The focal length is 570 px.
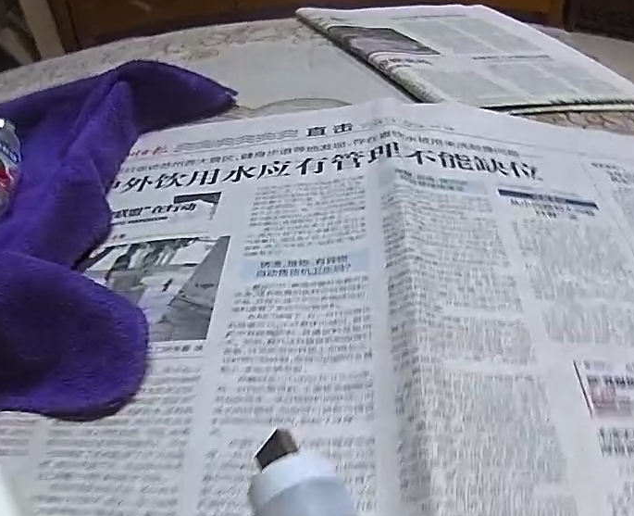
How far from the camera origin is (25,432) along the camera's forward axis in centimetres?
16.6

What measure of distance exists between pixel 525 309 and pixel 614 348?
0.114 ft

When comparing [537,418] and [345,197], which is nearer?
[537,418]

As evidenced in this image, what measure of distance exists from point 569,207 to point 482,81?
150mm

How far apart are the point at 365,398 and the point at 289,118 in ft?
0.66

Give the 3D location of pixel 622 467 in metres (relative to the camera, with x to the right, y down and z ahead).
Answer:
(0.089, 0.055, 0.140)

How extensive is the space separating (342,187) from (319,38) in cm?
25.8

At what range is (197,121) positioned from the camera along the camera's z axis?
0.34 meters

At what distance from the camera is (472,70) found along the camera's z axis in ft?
1.24

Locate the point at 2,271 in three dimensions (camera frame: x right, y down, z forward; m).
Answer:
(-0.102, -0.001, 0.167)

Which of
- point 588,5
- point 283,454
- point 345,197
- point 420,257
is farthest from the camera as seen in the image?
point 588,5

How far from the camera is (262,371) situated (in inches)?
7.03

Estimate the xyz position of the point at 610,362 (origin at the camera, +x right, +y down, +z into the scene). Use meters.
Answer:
(0.099, 0.030, 0.172)

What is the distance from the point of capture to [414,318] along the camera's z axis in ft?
0.62

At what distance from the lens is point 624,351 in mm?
176

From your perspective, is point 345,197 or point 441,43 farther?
point 441,43

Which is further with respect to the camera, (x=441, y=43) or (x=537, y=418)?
(x=441, y=43)

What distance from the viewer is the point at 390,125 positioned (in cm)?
29.6

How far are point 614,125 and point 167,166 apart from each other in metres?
0.27

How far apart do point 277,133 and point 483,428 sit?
0.21 m

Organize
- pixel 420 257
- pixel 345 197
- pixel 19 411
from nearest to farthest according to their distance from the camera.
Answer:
pixel 19 411 → pixel 420 257 → pixel 345 197

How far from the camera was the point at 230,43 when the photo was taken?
46.9cm

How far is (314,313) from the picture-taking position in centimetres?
19.8
